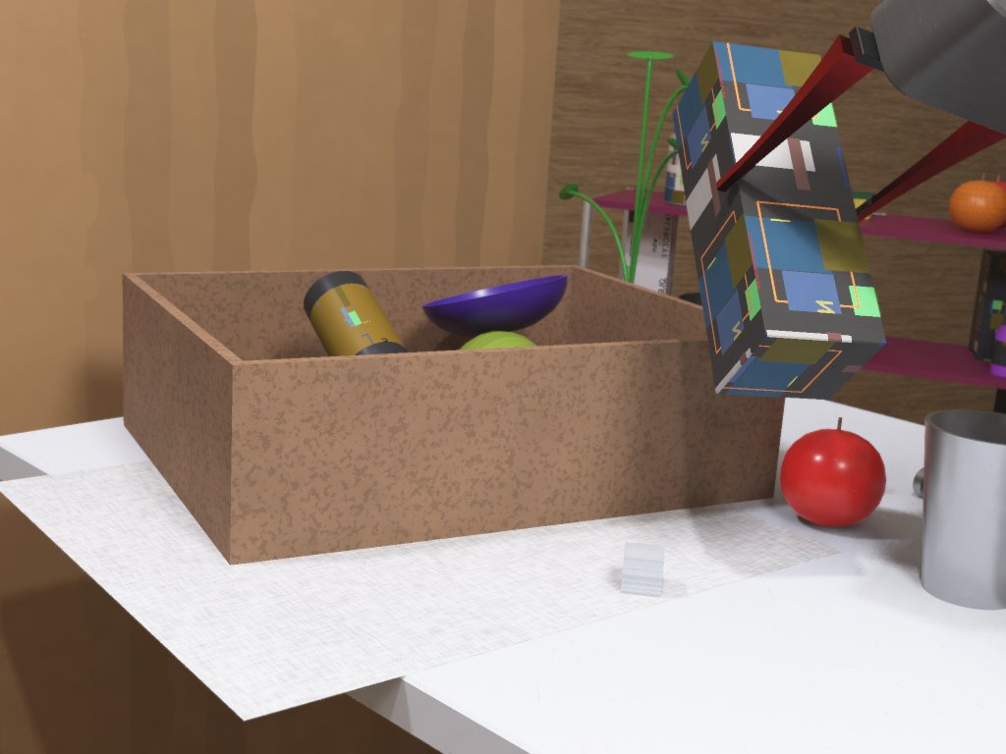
the block at (642, 569) distance from viewpoint - 29.2 inches
range to the bowl at (498, 306) - 38.3 inches
nearer the camera, the surface at (634, 291) or the box at (773, 232) - the box at (773, 232)
the surface at (165, 477) vs the surface at (601, 337) closest - the surface at (165, 477)
measured depth of the surface at (64, 148) - 41.8 inches
